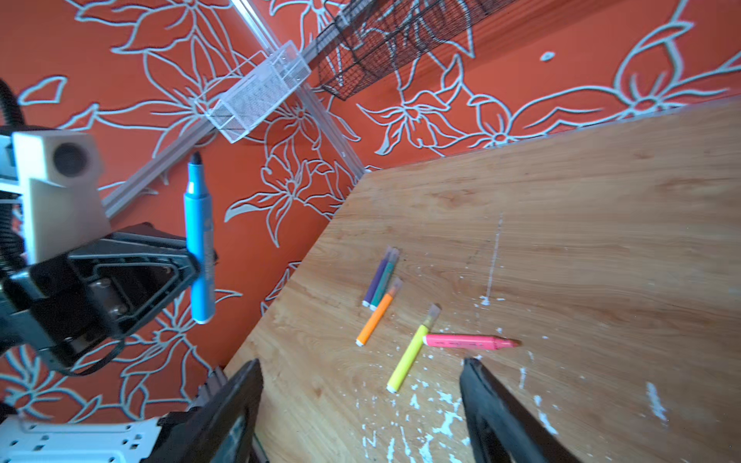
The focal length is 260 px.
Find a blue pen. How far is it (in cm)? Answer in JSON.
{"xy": [199, 214], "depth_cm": 16.9}
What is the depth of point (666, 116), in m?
0.400
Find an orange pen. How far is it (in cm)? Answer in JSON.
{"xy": [389, 294], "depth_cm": 48.6}
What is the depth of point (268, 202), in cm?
79.0
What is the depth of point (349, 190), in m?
0.991
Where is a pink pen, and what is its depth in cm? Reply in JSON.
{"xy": [461, 341], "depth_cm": 35.1}
